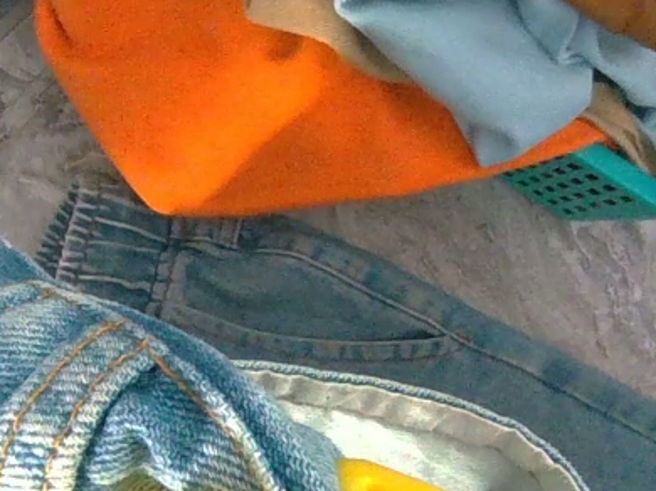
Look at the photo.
camera-nearest of pixel (x=142, y=441) and pixel (x=581, y=194): pixel (x=142, y=441)
camera-nearest of pixel (x=19, y=131) and pixel (x=78, y=343): pixel (x=78, y=343)
camera-nearest of pixel (x=490, y=31) and pixel (x=29, y=332): pixel (x=29, y=332)
